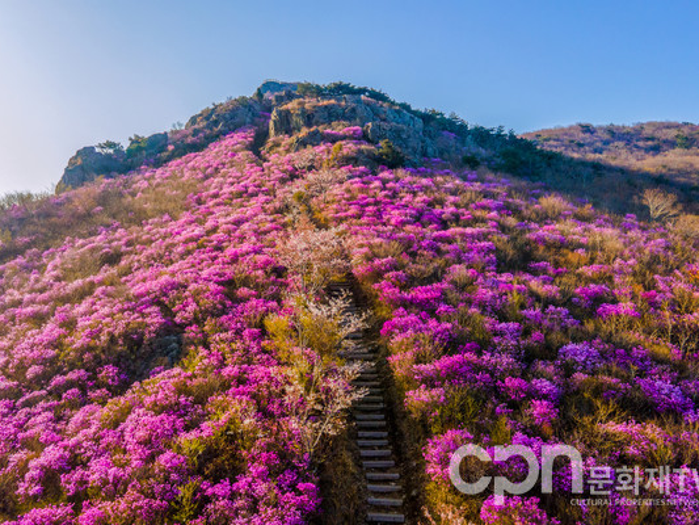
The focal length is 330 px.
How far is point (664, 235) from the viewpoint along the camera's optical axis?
19833 millimetres

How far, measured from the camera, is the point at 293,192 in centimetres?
2382

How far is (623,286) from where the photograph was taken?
1327 cm

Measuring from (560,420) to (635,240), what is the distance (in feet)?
52.3

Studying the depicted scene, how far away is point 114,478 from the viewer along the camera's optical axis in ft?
23.0

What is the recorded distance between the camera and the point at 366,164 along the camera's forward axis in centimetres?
2892

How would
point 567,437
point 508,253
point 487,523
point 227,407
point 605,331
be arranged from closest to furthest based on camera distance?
1. point 487,523
2. point 567,437
3. point 227,407
4. point 605,331
5. point 508,253

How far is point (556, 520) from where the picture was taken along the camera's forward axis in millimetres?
5678

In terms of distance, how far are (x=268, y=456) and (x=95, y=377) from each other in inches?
282

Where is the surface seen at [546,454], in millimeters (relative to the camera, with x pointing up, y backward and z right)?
(-3837, -6743, 3918)

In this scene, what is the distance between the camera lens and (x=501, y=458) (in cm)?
676

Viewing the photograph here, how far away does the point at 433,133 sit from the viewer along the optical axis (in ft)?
154

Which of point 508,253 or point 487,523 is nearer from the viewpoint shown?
point 487,523

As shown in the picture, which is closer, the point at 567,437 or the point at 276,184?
the point at 567,437

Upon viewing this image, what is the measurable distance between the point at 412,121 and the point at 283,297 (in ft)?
126

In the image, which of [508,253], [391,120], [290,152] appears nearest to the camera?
[508,253]

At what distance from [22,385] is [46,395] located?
1.36 m

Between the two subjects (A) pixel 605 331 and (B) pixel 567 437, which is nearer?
(B) pixel 567 437

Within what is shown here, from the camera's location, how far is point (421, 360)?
32.6 ft

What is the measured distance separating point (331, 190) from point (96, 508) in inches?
819

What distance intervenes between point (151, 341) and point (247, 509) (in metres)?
7.40

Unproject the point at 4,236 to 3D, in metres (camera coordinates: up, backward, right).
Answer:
(1.66, -20.26, -22.18)

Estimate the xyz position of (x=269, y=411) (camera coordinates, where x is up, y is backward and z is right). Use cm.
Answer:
(-398, -873, -216)
